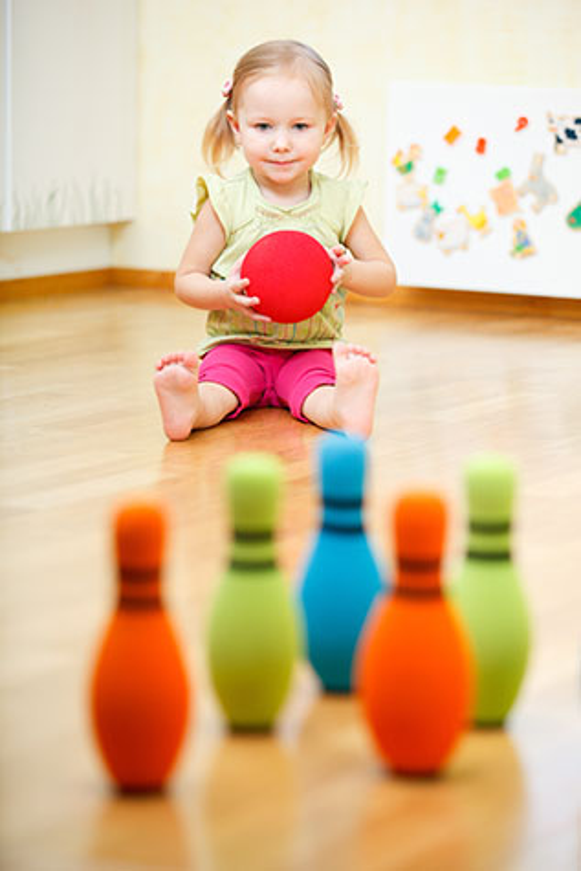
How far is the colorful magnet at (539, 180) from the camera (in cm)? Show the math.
Endpoints: (536, 153), (554, 204)
Actual size ≈ 10.7 cm
Size in pixels = √((554 − 536)² + (204 − 153)²) = 54 px
Focal length ≈ 2380 px
Depth = focal length × actual size / size in pixels = 2380 × 10.7 / 54 = 471.6 cm
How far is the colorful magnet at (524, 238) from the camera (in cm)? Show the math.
Endpoints: (521, 218), (518, 258)
Actual size ≈ 8.0 cm
Size in pixels = √((521 − 518)² + (258 − 218)²) = 40 px
Depth = focal length × actual size / size in pixels = 2380 × 8.0 / 40 = 476.0 cm
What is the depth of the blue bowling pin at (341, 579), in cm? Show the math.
Endpoints: (361, 438), (328, 692)
Actual size ≈ 23.0 cm
Size in pixels = √((361 − 328)² + (692 − 438)²) = 256 px
Depth = focal length × actual size / size in pixels = 2380 × 23.0 / 256 = 213.8 cm
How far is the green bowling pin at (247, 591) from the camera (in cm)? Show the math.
Endpoints: (254, 454), (252, 731)
Actual size ≈ 23.6 cm
Size in pixels = √((254 − 252)² + (731 − 454)²) = 277 px
Depth = focal length × actual size / size in pixels = 2380 × 23.6 / 277 = 202.8 cm
